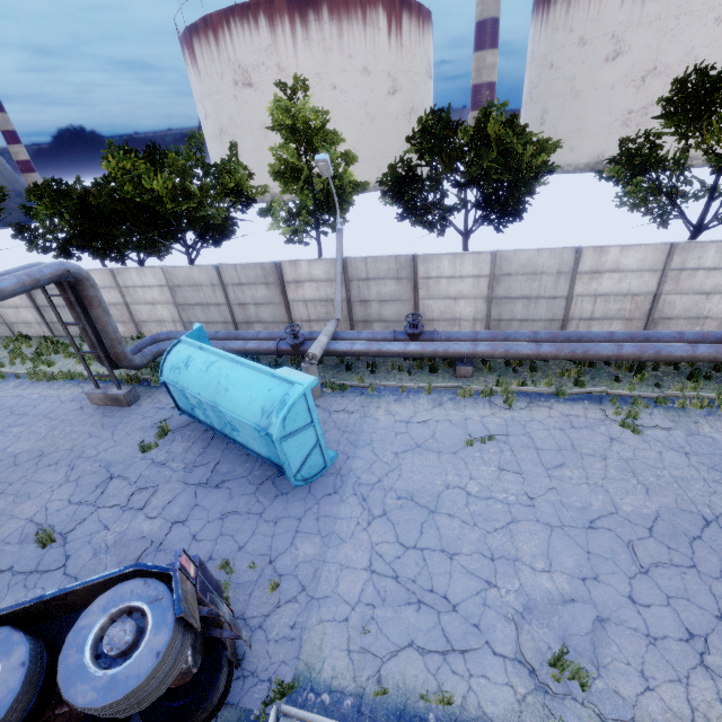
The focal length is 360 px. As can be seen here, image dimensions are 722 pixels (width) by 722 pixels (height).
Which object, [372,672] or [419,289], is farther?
[419,289]

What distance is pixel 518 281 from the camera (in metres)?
13.9

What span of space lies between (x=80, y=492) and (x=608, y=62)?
287 ft

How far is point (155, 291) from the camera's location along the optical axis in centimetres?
1750

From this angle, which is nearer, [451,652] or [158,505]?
[451,652]

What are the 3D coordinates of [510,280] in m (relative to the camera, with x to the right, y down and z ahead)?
(5.77, -3.11, 13.93)

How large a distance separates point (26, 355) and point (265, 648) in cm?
1976

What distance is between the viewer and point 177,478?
10.1m

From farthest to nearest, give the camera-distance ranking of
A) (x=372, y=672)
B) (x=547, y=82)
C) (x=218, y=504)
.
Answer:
1. (x=547, y=82)
2. (x=218, y=504)
3. (x=372, y=672)

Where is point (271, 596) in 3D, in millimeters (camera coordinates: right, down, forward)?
(-1758, 4612, 7078)

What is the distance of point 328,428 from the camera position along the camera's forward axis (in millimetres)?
11383

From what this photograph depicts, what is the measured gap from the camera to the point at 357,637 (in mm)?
6387

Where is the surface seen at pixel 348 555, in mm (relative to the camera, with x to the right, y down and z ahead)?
(-277, 4157, 7711)

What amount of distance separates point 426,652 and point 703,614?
4800mm

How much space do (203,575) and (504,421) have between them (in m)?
8.72

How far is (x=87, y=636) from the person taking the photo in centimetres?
428

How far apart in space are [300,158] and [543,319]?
1406 cm

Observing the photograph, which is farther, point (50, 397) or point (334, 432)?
point (50, 397)

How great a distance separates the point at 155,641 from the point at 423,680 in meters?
4.18

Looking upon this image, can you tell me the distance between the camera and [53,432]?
12578 mm

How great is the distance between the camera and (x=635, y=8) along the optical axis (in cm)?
5481

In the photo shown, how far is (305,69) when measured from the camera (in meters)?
63.8

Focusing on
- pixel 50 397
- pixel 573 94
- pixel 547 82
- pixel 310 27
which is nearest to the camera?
pixel 50 397
